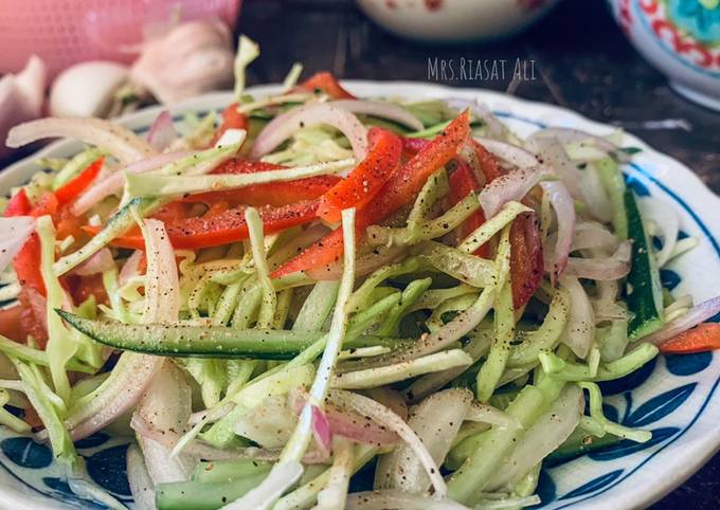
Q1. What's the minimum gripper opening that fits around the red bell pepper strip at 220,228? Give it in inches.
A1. 0.3 inches

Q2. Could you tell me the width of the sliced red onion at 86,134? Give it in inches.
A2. 0.3 inches

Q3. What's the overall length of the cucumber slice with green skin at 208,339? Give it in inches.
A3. 3.7 inches

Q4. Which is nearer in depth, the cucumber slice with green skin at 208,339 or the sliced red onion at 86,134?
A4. the cucumber slice with green skin

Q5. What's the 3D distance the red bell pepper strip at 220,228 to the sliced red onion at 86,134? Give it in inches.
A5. 3.0 inches

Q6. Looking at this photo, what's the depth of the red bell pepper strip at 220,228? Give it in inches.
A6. 13.2 inches

